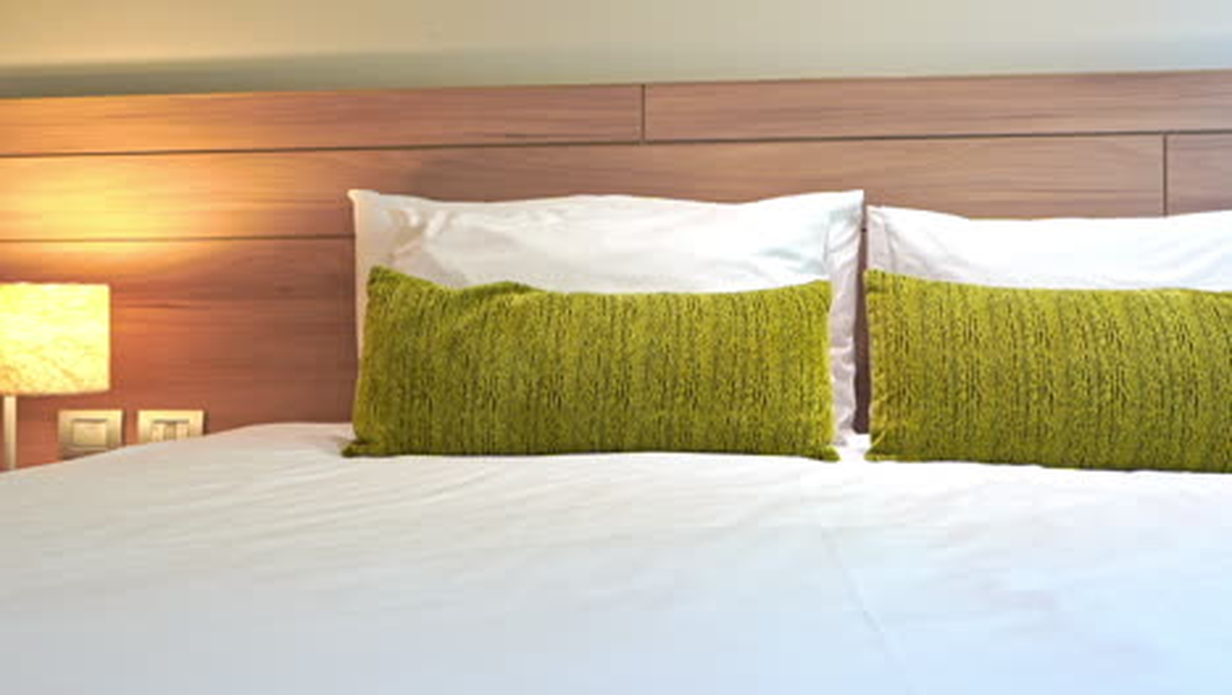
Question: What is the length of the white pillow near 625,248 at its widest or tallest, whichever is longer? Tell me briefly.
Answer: It's about 74 cm long.

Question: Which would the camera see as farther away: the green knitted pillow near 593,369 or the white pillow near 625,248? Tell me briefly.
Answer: It would be the white pillow.

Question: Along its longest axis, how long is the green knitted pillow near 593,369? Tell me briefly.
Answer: It measures roughly 58 cm.

